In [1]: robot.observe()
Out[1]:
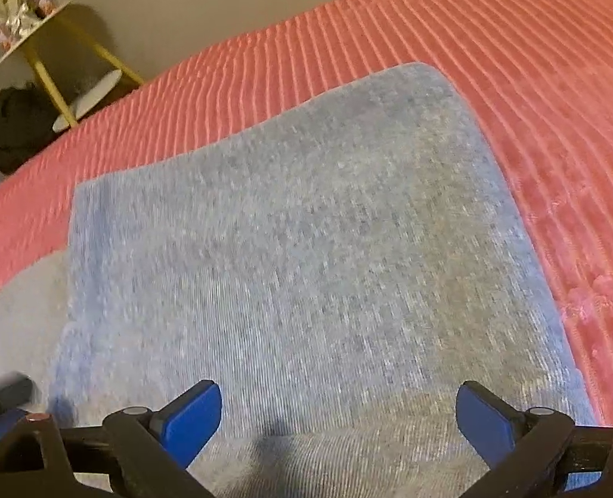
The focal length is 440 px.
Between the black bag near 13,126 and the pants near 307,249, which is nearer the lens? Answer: The pants
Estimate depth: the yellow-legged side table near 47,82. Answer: 58.1in
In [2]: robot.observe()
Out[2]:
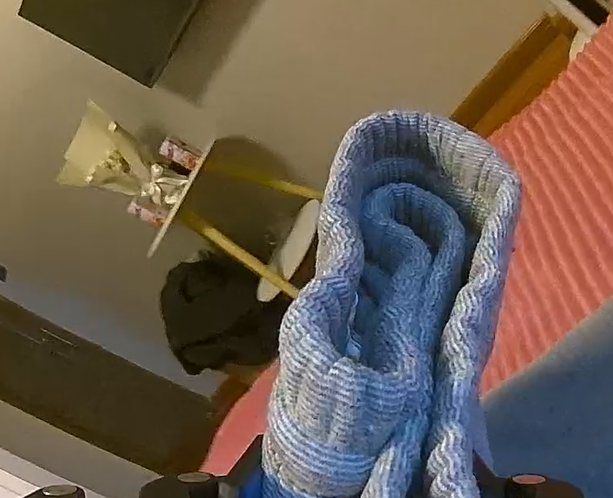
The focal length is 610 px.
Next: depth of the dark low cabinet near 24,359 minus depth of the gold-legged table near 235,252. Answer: 38.3in
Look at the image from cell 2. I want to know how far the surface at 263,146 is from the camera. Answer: 83.1in
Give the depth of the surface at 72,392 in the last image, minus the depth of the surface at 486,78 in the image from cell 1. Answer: 107.6in
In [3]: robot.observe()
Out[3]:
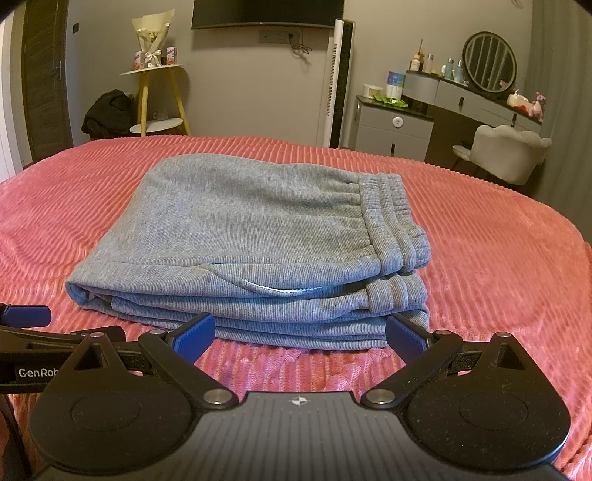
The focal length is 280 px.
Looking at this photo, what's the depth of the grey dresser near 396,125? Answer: 48.1in
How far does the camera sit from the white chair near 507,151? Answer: 38.8in
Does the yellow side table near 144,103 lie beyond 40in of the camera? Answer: Yes
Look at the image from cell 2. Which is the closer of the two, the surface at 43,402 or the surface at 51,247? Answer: The surface at 51,247
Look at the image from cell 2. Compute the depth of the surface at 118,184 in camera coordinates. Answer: 75.2in
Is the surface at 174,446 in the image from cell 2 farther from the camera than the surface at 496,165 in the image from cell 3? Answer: Yes
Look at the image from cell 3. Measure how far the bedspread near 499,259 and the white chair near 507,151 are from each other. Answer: 41.4in
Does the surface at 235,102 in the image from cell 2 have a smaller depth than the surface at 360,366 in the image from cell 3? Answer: No
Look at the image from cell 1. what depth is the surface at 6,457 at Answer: 2.6in
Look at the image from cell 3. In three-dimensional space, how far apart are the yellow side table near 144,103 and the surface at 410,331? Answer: 75.0in
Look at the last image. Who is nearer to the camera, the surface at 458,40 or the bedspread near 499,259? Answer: The bedspread near 499,259
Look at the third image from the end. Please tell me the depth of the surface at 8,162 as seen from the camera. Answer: 63.5in
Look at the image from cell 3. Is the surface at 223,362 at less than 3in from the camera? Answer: No
